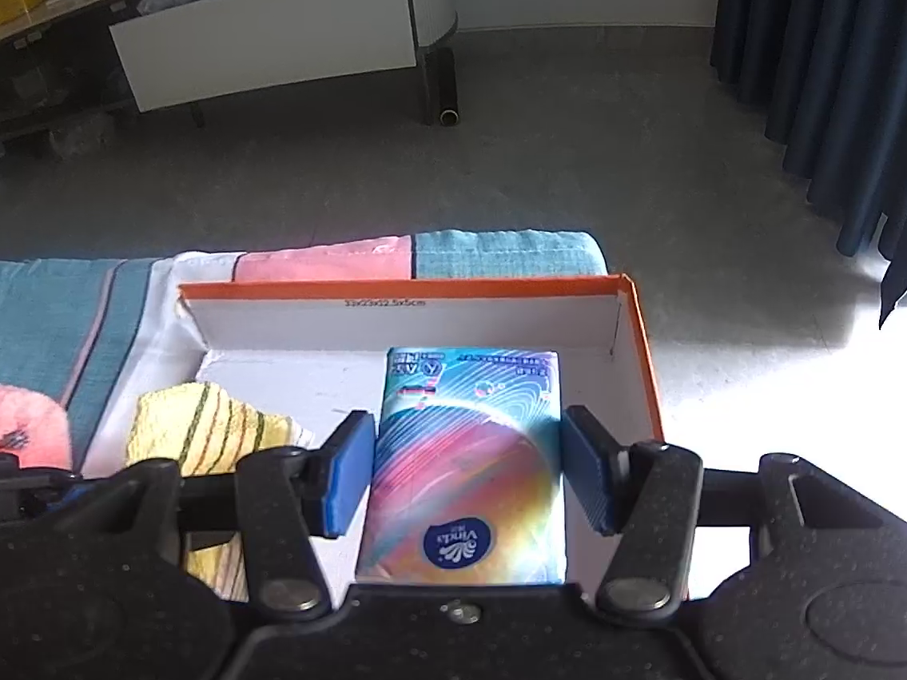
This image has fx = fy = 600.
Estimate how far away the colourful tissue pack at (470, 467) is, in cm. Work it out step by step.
True size ≈ 3.7 cm
Opposite edges: (375, 467), (560, 467)
Apparent size = 560 − 375 = 185 px
Distance from the camera = focal length × true size ÷ apparent size = 600 × 3.7 ÷ 185 = 12.0 cm
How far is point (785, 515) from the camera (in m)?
0.067
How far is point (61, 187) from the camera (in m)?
1.298
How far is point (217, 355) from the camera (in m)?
0.310
